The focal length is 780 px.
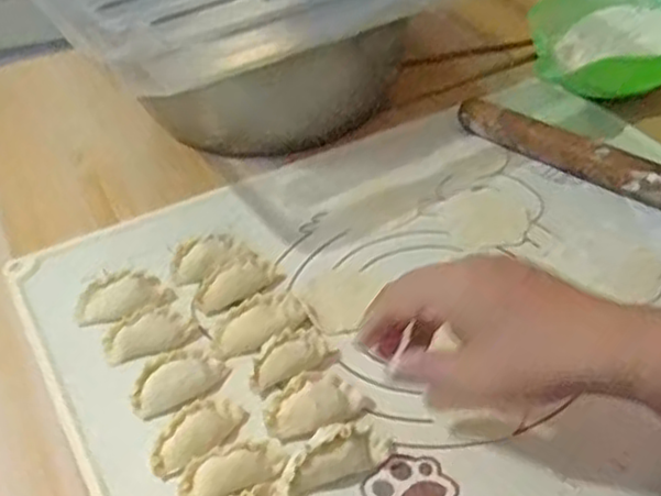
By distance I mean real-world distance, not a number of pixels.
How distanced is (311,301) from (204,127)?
0.720 feet

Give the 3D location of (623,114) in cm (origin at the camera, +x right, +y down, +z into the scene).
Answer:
(26.3, -11.7, 69.6)

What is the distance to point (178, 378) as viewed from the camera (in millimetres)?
457

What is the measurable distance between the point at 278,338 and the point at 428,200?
0.631 ft

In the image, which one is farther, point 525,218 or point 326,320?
point 525,218

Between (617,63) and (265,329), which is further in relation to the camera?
(617,63)

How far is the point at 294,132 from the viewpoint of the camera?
26.66 inches

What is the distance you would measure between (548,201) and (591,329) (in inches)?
10.54

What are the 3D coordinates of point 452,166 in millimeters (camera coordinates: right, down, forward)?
(99, -63, 626)

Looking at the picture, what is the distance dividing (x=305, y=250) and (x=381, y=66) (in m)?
0.175

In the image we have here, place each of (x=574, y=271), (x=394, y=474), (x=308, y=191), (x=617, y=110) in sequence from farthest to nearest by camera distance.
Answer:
1. (x=617, y=110)
2. (x=308, y=191)
3. (x=574, y=271)
4. (x=394, y=474)

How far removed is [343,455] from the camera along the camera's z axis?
40.6 centimetres

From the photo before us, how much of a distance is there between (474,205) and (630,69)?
18.5cm

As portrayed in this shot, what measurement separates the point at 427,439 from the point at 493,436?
0.038 metres

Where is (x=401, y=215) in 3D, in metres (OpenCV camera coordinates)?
(0.055, -0.023, 0.591)

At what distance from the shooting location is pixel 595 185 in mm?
598

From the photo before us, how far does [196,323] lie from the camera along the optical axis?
511mm

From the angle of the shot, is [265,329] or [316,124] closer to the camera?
[265,329]

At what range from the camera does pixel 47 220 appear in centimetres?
63.3

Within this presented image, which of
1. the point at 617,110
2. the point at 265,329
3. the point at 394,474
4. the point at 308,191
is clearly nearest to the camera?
the point at 394,474

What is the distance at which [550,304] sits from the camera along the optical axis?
13.72 inches

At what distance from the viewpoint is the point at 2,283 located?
56.6 cm

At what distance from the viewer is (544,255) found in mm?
557
